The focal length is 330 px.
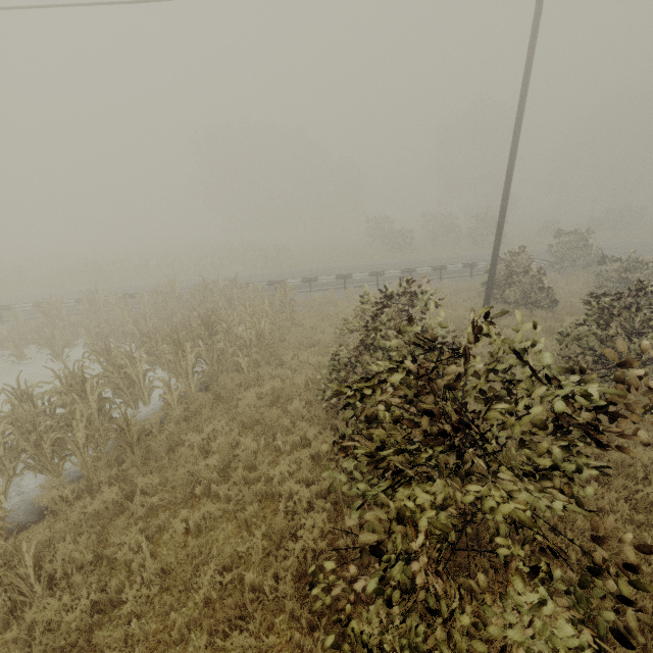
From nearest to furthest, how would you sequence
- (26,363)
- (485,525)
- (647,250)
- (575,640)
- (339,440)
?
(575,640) → (485,525) → (339,440) → (26,363) → (647,250)

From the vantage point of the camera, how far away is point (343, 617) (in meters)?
3.30

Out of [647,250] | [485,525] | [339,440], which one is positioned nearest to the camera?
[485,525]

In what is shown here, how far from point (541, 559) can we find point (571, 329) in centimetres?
592

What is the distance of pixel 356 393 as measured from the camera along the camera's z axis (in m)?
3.57

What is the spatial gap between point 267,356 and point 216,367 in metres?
1.78

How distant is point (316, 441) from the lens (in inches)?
286

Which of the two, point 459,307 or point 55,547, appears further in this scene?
point 459,307

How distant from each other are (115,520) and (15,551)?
5.39 feet

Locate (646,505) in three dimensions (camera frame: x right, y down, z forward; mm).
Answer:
(5312, 2974, 5422)

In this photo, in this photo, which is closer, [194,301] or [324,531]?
[324,531]

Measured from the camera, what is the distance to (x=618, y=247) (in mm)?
26281

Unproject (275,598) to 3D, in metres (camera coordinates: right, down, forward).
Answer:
(-0.64, 3.45, 4.14)

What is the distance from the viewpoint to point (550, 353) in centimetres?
334

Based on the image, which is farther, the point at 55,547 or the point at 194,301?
the point at 194,301

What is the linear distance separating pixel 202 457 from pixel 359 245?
3479 cm

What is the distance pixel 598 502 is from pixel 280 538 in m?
5.01

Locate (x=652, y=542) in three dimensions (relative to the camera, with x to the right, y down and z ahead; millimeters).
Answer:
(4641, 3072, 4648)

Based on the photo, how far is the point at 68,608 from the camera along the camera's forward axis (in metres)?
4.33

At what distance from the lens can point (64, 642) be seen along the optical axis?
376cm
